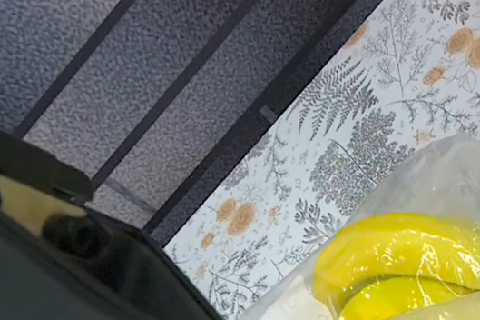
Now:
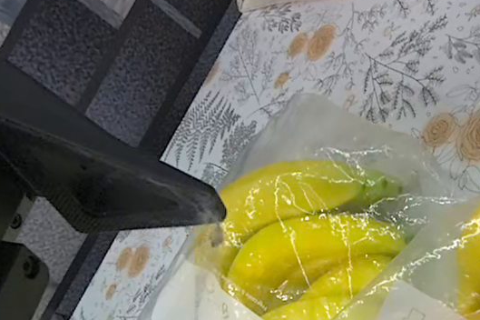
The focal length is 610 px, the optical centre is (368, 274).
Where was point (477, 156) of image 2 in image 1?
out of view
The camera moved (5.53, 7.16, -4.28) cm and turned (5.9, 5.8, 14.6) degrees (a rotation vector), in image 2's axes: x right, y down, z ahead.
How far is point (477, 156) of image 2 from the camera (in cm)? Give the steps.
In image 1: out of view, so can't triangulate
Estimated depth ≈ 41.1 cm
